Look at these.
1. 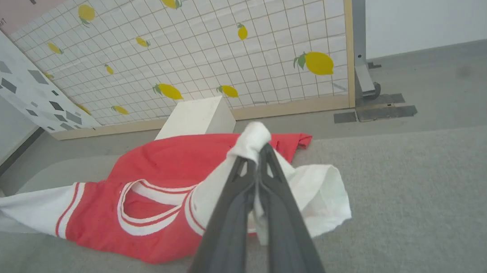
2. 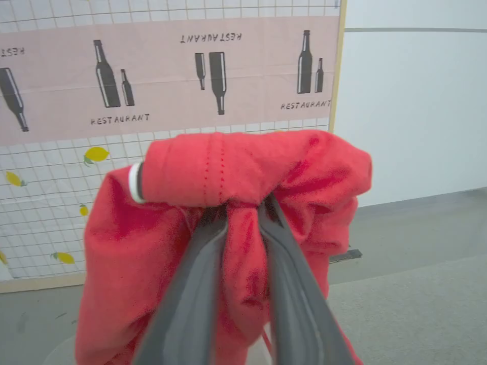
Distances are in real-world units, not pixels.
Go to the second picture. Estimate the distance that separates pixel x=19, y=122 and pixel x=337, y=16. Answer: roughly 99.1 cm
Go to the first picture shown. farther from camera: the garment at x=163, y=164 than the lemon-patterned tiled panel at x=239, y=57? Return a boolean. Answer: false
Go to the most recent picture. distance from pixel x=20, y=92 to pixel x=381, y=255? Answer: roughly 143.1 cm
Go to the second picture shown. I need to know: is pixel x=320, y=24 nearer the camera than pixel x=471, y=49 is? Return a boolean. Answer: true
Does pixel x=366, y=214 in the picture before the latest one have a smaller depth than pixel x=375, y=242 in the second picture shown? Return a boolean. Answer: true
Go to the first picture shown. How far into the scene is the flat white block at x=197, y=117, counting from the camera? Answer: roughly 82.1 cm
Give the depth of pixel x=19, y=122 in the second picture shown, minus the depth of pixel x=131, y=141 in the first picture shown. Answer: -47.3 cm
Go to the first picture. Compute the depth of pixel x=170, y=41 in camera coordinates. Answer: roughly 73.4 cm
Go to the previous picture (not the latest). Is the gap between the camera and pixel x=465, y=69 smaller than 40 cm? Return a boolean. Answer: false
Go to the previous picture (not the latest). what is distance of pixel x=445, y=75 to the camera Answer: roughly 70.0 cm
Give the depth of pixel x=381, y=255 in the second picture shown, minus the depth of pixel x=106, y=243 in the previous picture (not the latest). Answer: 83.3 cm
